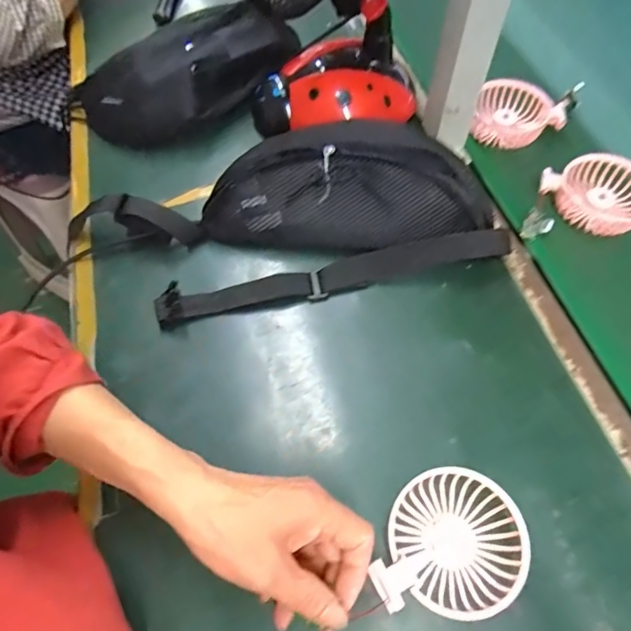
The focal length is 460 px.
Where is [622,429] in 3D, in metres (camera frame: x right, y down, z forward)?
(0.243, 0.091, 0.368)

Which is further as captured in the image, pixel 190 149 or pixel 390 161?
pixel 190 149

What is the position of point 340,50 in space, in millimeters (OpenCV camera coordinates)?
(29, -305, 534)

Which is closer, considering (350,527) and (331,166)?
(350,527)

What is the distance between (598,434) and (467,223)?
0.660 ft

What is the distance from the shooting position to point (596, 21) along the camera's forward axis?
67.7cm

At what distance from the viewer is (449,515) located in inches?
13.29

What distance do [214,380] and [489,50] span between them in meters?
0.388

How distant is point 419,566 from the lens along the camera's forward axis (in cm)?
32.4

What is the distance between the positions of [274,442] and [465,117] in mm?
378

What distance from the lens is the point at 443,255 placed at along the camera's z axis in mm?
423

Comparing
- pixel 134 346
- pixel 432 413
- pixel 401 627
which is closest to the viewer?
pixel 401 627

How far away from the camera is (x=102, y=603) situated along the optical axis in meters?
0.289

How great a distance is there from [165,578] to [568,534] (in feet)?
0.956

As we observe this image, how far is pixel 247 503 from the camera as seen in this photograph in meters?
0.270

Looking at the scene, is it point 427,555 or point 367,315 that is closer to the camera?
point 427,555

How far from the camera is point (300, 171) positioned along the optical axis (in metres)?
0.435

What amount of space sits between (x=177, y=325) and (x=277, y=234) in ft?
0.430

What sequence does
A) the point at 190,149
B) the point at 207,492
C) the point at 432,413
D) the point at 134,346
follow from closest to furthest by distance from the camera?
1. the point at 207,492
2. the point at 432,413
3. the point at 134,346
4. the point at 190,149

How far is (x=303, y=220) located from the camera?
45.2 centimetres

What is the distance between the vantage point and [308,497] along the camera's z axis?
0.904 feet

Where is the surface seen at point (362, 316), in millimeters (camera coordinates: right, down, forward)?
(43, 1, 426)

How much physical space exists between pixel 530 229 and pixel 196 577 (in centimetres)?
43.0
